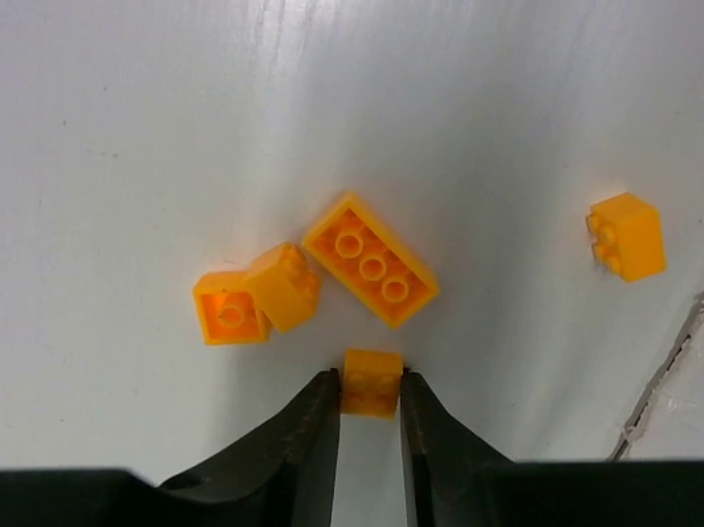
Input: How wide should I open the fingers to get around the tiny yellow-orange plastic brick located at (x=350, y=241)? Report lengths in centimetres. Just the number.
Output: 1.7
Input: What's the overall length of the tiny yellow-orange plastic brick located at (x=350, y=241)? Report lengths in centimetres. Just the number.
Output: 3.2
